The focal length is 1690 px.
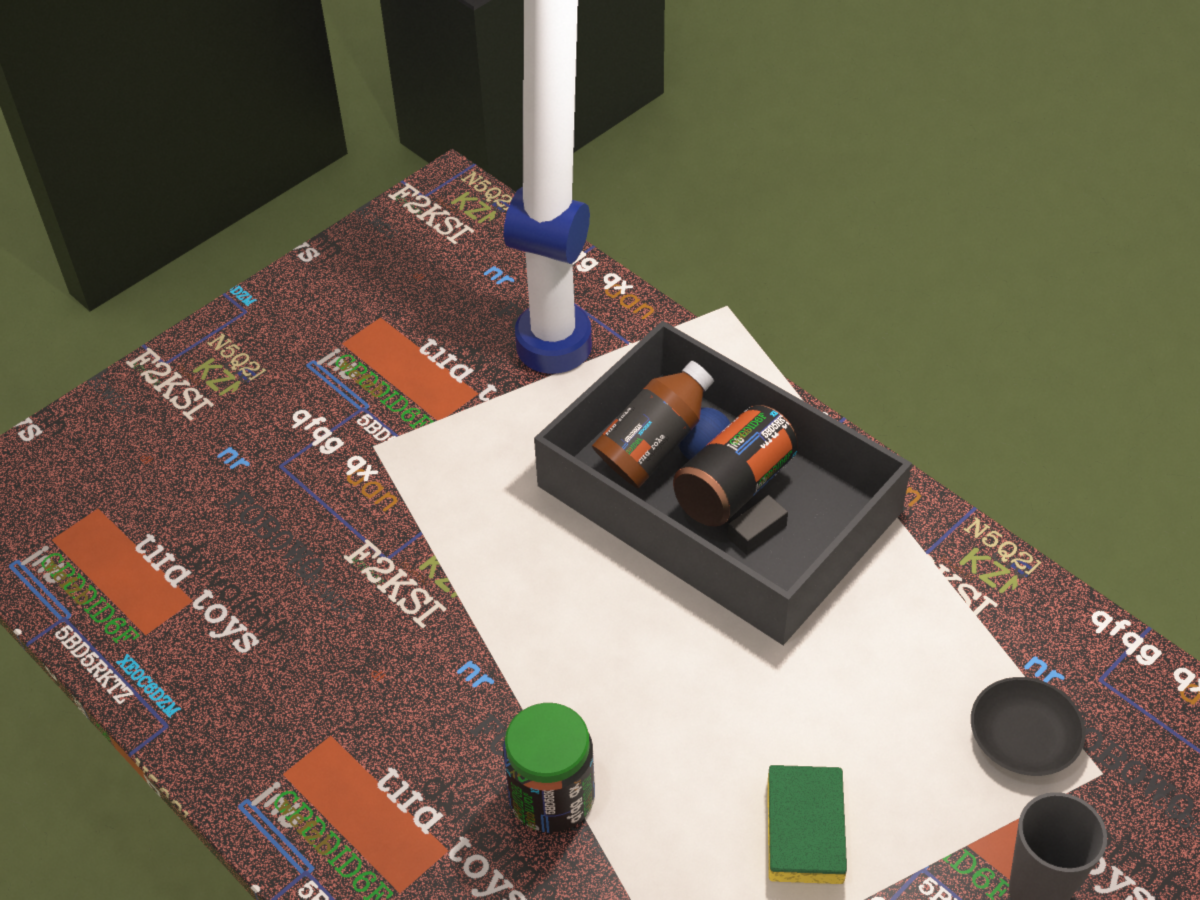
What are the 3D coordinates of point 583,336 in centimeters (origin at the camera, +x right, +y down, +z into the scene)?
(-1.7, -11.9, 176.4)

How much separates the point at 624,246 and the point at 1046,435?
83.4 centimetres

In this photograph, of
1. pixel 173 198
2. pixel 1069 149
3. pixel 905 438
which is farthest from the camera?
pixel 1069 149

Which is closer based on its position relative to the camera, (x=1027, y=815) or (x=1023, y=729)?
(x=1027, y=815)

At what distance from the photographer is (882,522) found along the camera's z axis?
1.616 meters

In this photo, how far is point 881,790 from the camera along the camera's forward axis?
1.461 m

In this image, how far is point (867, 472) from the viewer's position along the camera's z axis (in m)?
1.641

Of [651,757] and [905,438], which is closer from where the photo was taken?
[651,757]

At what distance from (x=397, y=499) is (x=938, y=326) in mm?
1528

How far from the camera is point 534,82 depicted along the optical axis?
1535mm

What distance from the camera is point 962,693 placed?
152.1 centimetres

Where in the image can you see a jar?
(549, 767)

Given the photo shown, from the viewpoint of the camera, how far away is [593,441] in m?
1.714

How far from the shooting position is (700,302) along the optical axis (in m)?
3.003

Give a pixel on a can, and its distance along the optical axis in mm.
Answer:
(735, 465), 1580 mm

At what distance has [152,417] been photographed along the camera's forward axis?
5.744ft

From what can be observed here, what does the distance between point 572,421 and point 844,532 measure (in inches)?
11.58

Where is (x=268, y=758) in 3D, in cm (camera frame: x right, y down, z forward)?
(-29.3, 27.3, 149.3)

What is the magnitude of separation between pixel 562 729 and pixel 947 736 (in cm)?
35.4
